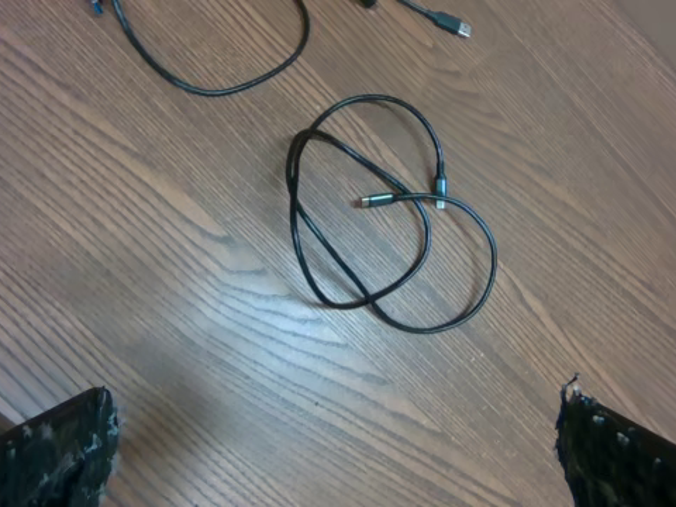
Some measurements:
What is the depth value of the spot at pixel (228, 421)?
(A) 0.351 metres
(B) 0.075 metres
(C) 0.034 metres
(D) 0.162 metres
=> A
Which is farther from the spot the photo was taken from, the spot at pixel (411, 62) or the spot at pixel (337, 440)?
(A) the spot at pixel (411, 62)
(B) the spot at pixel (337, 440)
=> A
Which of these two is further from the camera: the spot at pixel (35, 285), the spot at pixel (364, 179)?
(A) the spot at pixel (364, 179)
(B) the spot at pixel (35, 285)
=> A
Guess how far the spot at pixel (151, 265) is from the lens.
(A) 0.349 metres
(B) 0.217 metres
=> A
the depth at the spot at pixel (62, 64)?
(A) 0.347 metres
(B) 0.612 metres
(C) 1.079 metres
=> A
Between the spot at pixel (364, 179) and the spot at pixel (35, 285), how far is it?
(A) 0.269 metres
(B) 0.168 metres
(C) 0.430 metres
=> A
